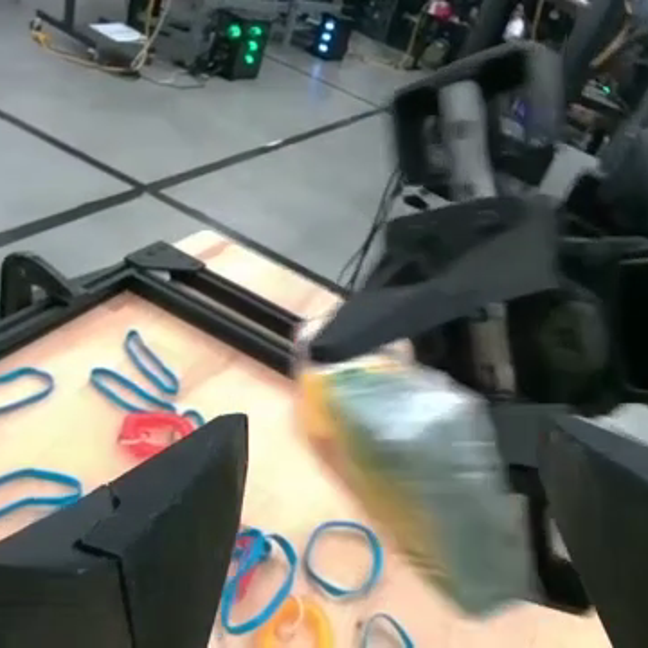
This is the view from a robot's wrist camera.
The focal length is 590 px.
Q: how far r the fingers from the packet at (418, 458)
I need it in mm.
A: 8 millimeters
